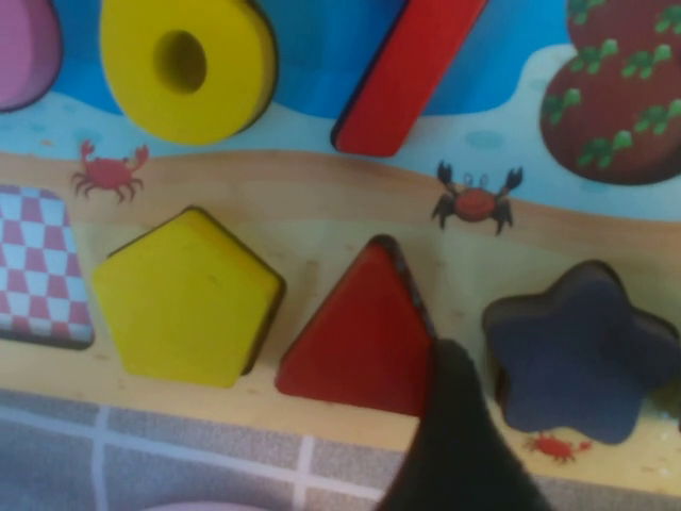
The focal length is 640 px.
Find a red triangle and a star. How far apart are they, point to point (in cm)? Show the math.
Red triangle: pixel (363, 351), depth ≈ 12.9 cm
Star: pixel (582, 356), depth ≈ 12.1 cm
Difference in the image plane ≈ 4.0 cm
Depth difference = 12.9 − 12.1 = 0.8 cm
Straight-line distance = √(difference in the image plane² + depth difference²) = √(4.0² + 0.8²) = 4.1 cm
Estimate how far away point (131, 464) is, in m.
0.158
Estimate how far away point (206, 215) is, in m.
0.130
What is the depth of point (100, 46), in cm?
11.5
